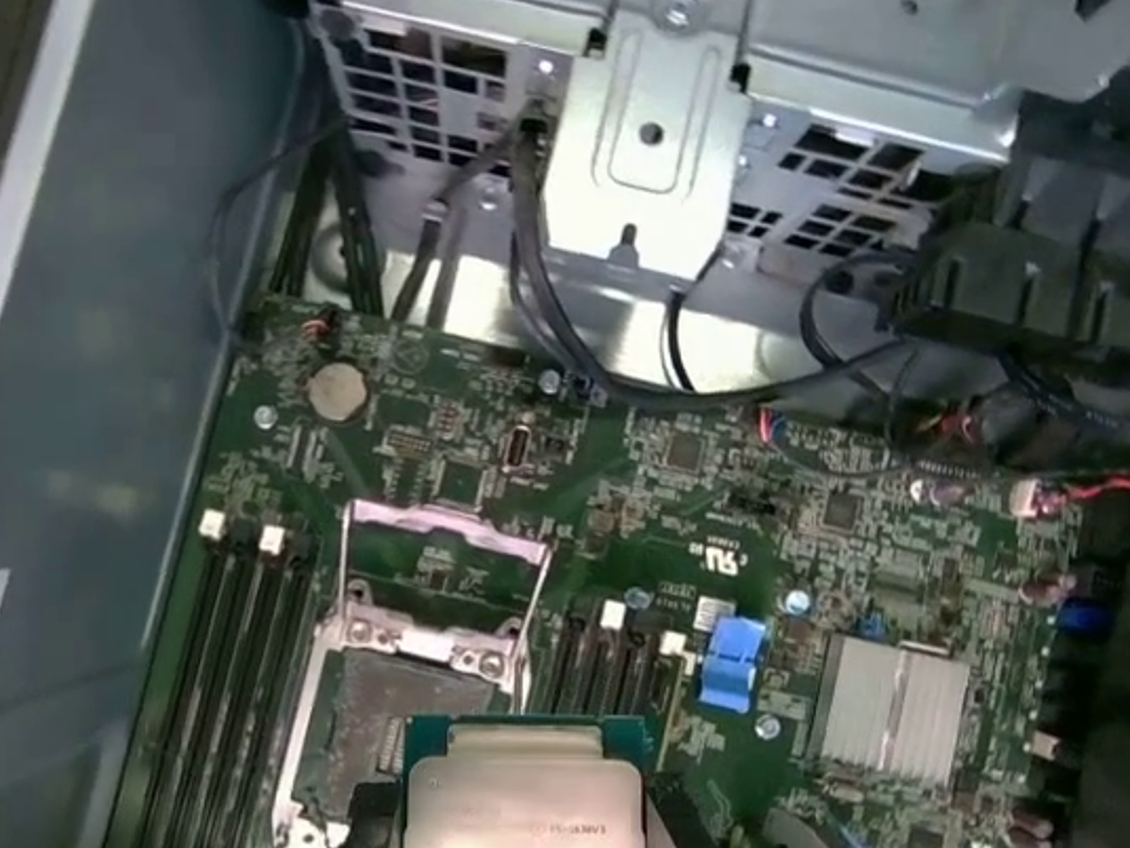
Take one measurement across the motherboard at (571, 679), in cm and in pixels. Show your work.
True span: about 30.0 cm
Edges: (170, 590), (1022, 779)
Apparent span = sqrt((1022 - 170)^2 + (779 - 590)^2) = 873 px
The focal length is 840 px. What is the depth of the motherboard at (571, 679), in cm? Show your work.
Distance from the camera = focal length * true span / apparent span = 840 * 30.0 / 873 = 28.9 cm
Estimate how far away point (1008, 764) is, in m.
0.285
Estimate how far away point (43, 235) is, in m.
0.154
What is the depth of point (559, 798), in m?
0.150
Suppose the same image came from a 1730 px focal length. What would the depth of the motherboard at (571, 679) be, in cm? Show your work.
Distance from the camera = focal length * true span / apparent span = 1730 * 30.0 / 873 = 59.5 cm
